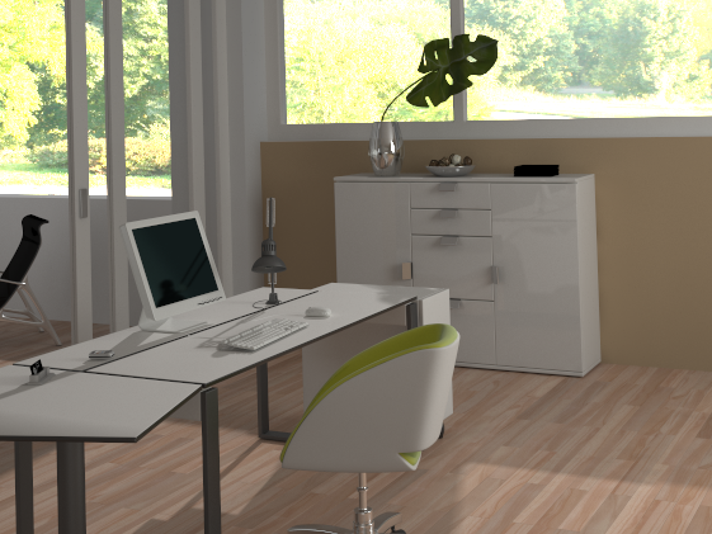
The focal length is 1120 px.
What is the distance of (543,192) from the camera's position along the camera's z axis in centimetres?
624

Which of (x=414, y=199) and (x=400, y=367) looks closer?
(x=400, y=367)

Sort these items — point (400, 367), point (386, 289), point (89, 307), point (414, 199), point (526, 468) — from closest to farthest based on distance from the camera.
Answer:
point (400, 367)
point (526, 468)
point (386, 289)
point (89, 307)
point (414, 199)

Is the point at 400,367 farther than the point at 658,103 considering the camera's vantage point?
No

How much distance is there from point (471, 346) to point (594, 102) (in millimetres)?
1597

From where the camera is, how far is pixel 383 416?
357cm

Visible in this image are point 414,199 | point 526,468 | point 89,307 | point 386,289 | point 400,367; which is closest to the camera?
point 400,367

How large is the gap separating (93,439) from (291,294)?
2.11m

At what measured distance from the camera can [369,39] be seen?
712cm

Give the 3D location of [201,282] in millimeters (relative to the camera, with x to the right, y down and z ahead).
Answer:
(-618, 55, 4556)

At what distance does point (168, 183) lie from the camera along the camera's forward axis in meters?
6.78

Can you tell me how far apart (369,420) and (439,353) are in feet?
0.98

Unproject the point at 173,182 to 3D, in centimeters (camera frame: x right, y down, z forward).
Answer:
(-111, -52, 683)

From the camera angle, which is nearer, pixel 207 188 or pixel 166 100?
pixel 166 100

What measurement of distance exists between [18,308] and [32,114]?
6597 mm

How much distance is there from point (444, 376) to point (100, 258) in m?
3.21

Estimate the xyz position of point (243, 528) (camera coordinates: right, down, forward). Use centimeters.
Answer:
(-41, 94, 436)

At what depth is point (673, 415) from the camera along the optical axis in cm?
556

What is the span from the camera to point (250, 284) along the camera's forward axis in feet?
24.6

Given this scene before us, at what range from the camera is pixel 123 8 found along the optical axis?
20.7 feet

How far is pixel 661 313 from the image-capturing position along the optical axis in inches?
253

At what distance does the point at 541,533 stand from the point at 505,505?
0.98 ft

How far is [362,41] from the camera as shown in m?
7.15
